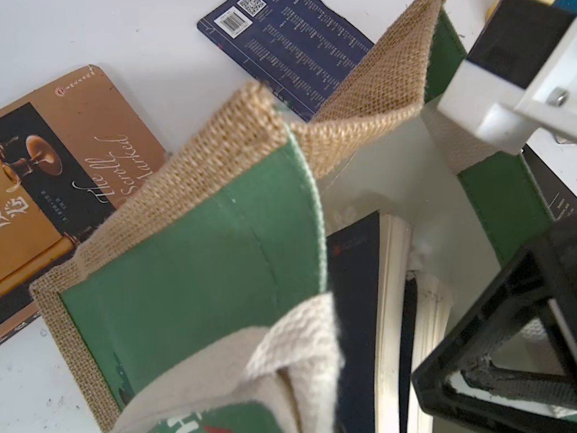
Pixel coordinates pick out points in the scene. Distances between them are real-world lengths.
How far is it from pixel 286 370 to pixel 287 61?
41.1 cm

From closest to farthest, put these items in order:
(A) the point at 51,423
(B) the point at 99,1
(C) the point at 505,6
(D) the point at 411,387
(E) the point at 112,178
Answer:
(C) the point at 505,6, (D) the point at 411,387, (A) the point at 51,423, (E) the point at 112,178, (B) the point at 99,1

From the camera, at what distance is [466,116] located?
145 millimetres

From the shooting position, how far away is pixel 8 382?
0.285m

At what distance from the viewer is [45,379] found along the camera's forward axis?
11.40 inches

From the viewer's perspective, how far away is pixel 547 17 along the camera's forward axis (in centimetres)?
12.7

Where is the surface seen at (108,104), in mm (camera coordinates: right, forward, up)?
(-161, 353, 94)

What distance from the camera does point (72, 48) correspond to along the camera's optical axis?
1.302 ft

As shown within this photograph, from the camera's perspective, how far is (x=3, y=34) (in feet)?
1.272

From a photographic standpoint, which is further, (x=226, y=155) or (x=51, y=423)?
(x=51, y=423)

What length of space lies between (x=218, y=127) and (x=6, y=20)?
437mm

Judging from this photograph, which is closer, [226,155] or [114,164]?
[226,155]

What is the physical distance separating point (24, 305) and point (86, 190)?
95mm

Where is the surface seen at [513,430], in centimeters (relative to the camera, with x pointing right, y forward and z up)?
(7.5, 11.7, -6.7)

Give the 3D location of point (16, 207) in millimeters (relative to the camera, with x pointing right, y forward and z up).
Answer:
(-215, 315, 6)

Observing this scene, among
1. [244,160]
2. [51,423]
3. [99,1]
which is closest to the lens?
[244,160]

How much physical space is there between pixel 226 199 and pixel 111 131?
0.301m

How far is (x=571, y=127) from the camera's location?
0.124m

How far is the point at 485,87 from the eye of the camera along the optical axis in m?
0.137

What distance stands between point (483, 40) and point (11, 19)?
17.57 inches

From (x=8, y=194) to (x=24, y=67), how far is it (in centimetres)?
13.5

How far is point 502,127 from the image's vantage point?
14.2 centimetres
